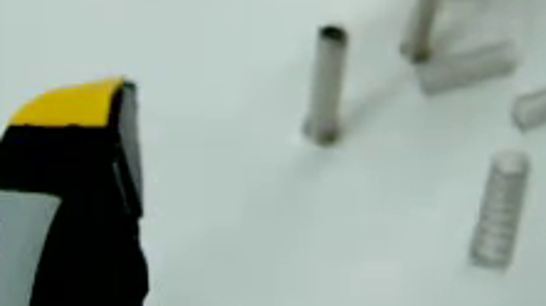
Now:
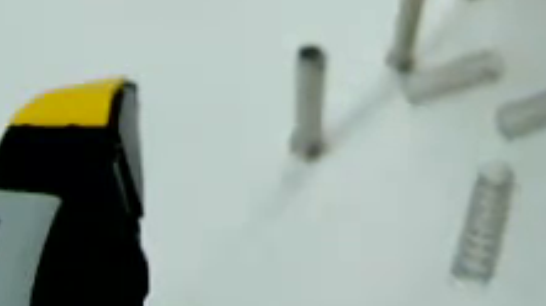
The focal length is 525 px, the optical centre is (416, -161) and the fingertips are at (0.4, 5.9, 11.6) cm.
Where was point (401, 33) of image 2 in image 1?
[417, 22]
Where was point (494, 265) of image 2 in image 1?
[510, 253]
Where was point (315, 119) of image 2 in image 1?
[332, 102]
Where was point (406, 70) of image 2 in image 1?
[421, 60]
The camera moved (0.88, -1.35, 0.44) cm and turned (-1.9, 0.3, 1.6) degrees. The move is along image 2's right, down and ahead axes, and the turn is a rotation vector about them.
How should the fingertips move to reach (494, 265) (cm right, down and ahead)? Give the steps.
Same point in image 1: (510, 253)
Lens distortion: too large to triangulate
Estimated depth ≈ 15.0 cm
Right of the camera ≈ 3.0 cm
Down from the camera ≈ 16.3 cm
From the fingertips = (right, down, depth) - fingertips = (3.0, 16.3, 15.0) - (0.4, 5.9, 11.6) = (2.6, 10.4, 3.4) cm
Between the fingers? no
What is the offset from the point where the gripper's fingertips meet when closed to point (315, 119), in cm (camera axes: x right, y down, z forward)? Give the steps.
Same point in image 1: (332, 102)
Lens distortion: too large to triangulate
Estimated depth ≈ 18.4 cm
Right of the camera ≈ -4.0 cm
Down from the camera ≈ 11.1 cm
From the fingertips = (right, down, depth) - fingertips = (-4.0, 11.1, 18.4) - (0.4, 5.9, 11.6) = (-4.4, 5.2, 6.8) cm
Between the fingers? no
